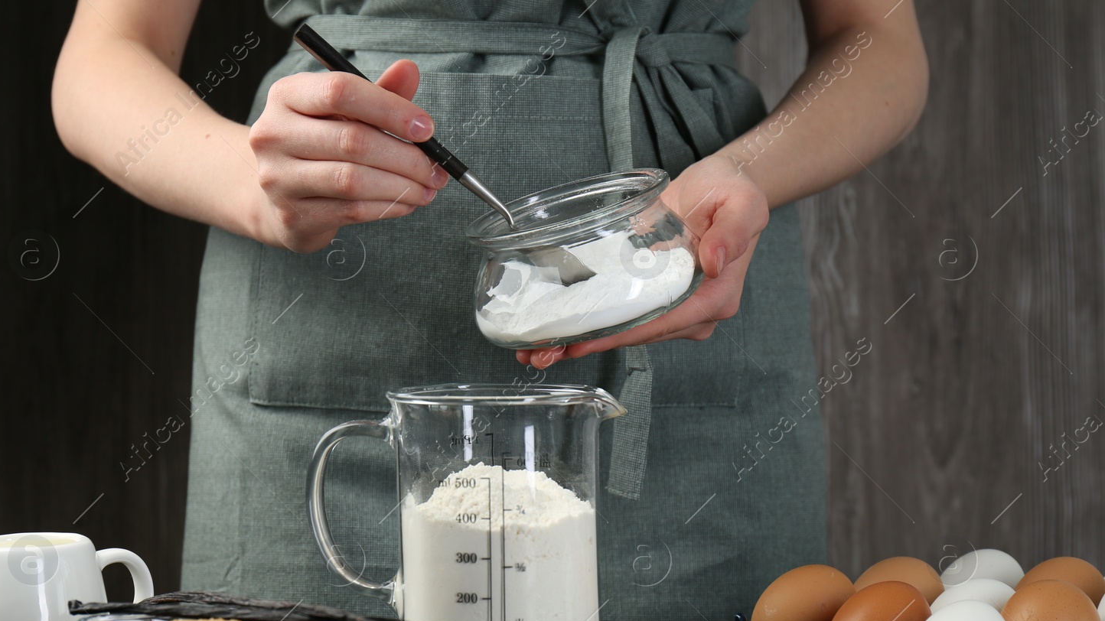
Operator: Length of the glass jar located at (582, 262) (cm)? Digits only.
Robot: 12.0
Operator: Could you estimate how far the white ceramic pitcher located at (18, 618) is from the camera (cm)? Digits only.
Robot: 76.9
Operator: If I drew a straight line from the glass jar located at (582, 262) to the glass measuring jug located at (490, 526), how long would it be (cm)? Digits only.
Robot: 15.5
